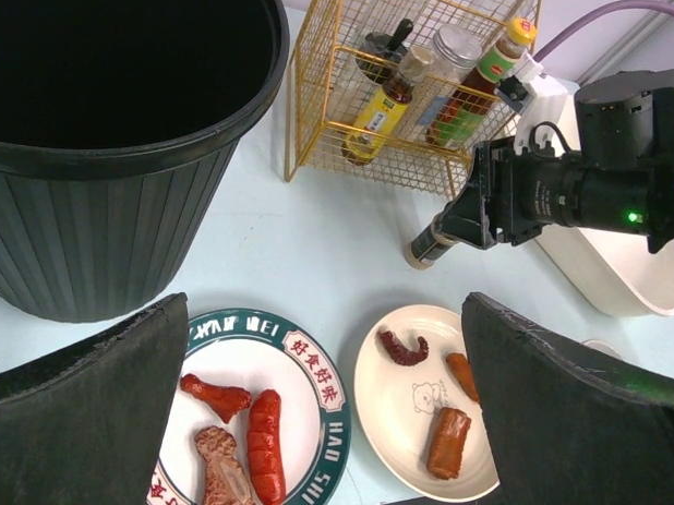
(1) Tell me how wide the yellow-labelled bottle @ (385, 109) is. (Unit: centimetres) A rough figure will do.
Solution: Around 4 centimetres.
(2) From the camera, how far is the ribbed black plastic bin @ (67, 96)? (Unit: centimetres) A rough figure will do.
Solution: Around 40 centimetres.
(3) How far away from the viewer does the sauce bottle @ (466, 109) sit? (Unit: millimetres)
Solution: Around 580 millimetres.
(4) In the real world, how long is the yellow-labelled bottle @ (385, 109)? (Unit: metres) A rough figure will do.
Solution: Around 0.15 metres.
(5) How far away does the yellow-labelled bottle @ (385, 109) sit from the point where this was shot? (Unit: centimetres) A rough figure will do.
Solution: Around 51 centimetres.
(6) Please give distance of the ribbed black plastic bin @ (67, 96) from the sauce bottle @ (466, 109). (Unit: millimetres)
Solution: Around 436 millimetres.
